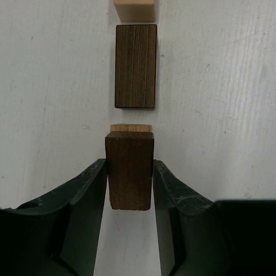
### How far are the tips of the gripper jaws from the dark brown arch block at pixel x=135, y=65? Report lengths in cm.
7.1 centimetres, roughly.

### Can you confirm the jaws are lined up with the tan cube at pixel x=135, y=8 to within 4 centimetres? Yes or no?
no

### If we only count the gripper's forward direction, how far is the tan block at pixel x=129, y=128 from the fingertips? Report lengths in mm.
Looks like 28 millimetres.

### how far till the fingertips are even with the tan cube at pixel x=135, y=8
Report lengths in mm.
Close to 98 millimetres.

